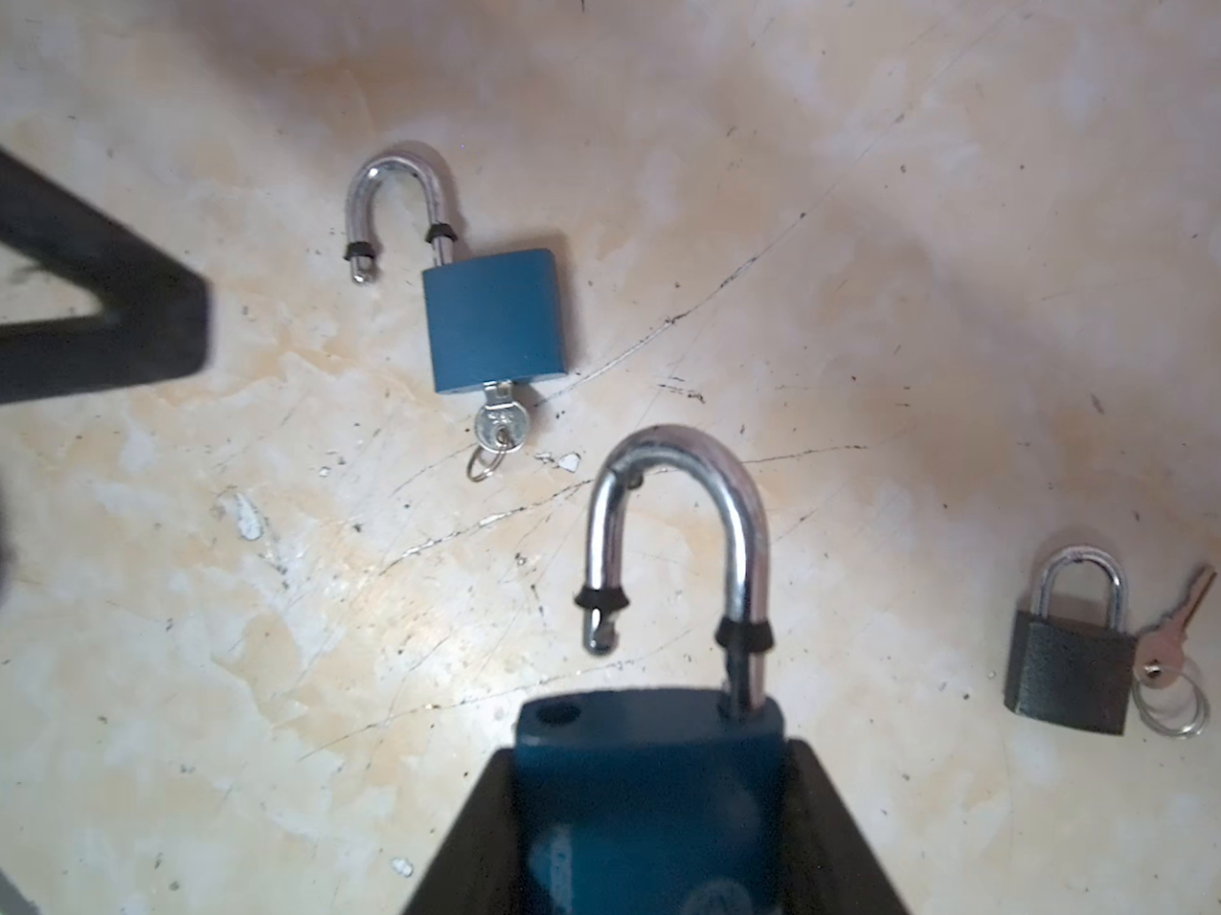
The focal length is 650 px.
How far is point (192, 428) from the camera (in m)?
0.234
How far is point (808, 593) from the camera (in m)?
0.210
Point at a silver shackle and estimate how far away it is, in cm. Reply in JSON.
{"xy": [679, 447], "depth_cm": 9.4}
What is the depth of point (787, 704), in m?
0.209
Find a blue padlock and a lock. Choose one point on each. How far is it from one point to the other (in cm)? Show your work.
Blue padlock: pixel (494, 300), depth ≈ 20.8 cm
Lock: pixel (647, 769), depth ≈ 8.5 cm
Offset in the image plane ≈ 9.3 cm
Depth offset = 20.8 - 8.5 = 12.3 cm
Total distance = √(offset in the image plane² + depth offset²) = √(9.3² + 12.3²) = 15.4 cm
